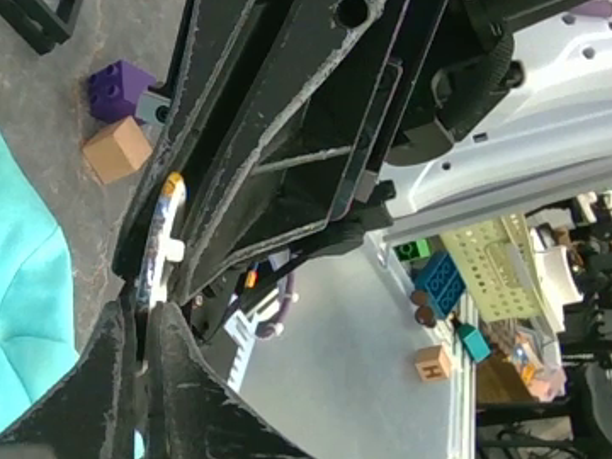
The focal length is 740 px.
the point at (62, 408) camera depth: 9 cm
less depth (the point at (119, 181) vs the point at (165, 371)): the point at (165, 371)
the point at (165, 213) z distance from camera: 15 cm
sensor-to-point at (152, 175) distance: 16 cm
the point at (308, 303) ↔ the point at (65, 116) distance: 32 cm
the point at (308, 303) distance from lens: 71 cm
the point at (65, 116) depth estimate: 47 cm
